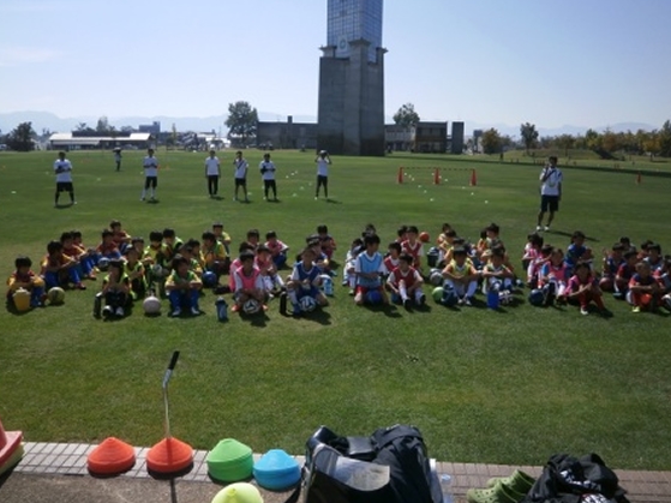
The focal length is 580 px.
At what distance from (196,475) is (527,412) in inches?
154

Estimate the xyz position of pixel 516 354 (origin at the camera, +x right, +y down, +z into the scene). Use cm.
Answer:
(278, 159, 883)

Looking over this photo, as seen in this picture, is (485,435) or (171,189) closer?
(485,435)

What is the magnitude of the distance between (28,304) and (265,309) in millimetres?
4442

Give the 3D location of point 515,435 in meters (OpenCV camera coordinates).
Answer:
(2.01, 2.05, 6.38)

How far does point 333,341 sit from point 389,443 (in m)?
4.51

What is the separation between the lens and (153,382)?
7710 millimetres

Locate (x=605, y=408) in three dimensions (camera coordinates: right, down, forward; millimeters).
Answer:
(3335, 1942, 7073)

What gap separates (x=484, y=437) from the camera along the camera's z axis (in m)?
6.32

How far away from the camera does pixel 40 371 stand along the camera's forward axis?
8.06 metres

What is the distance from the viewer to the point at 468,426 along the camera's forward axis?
6.56 metres

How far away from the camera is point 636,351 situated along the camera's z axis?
902cm

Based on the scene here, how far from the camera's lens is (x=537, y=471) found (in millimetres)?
5661

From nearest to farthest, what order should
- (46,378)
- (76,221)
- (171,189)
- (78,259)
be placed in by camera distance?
(46,378)
(78,259)
(76,221)
(171,189)

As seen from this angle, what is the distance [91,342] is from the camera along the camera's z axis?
9.18 m

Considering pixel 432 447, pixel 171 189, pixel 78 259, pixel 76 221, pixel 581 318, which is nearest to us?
pixel 432 447

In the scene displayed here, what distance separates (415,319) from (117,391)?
529cm

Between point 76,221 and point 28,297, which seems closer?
point 28,297

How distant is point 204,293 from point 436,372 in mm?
5824

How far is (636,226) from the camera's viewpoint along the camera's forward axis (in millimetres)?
21595

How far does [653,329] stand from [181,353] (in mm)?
8030

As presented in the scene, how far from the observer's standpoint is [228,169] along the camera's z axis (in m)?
46.1
